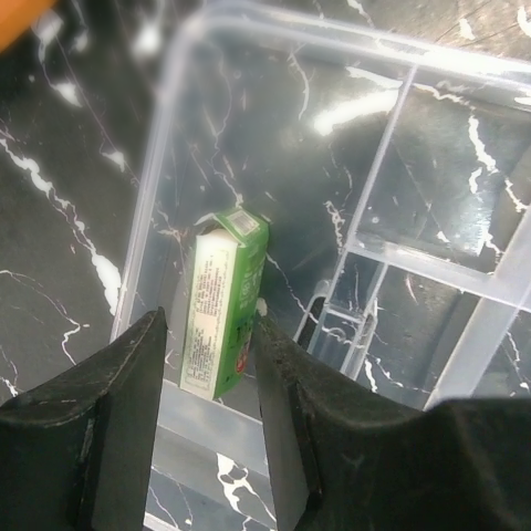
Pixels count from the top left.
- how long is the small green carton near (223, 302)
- 7 centimeters
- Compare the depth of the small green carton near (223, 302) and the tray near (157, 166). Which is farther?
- the tray
